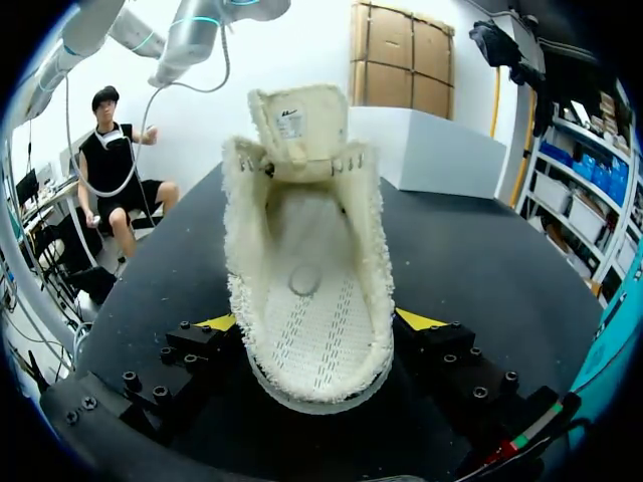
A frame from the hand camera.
Input: depth of point x=184, y=226
[cm]
Output: The camera sees point x=184, y=226 at a depth of 21 centimeters.
Input: Along the viewing direction, how far away is point x=328, y=408? [cm]
Output: The camera sees point x=328, y=408 at a depth of 6 centimeters.
Input: What margin of depth does point x=447, y=80 have over point x=478, y=327? [cm]
Output: The range offset of point x=447, y=80 beyond point x=478, y=327 is 94 centimeters.
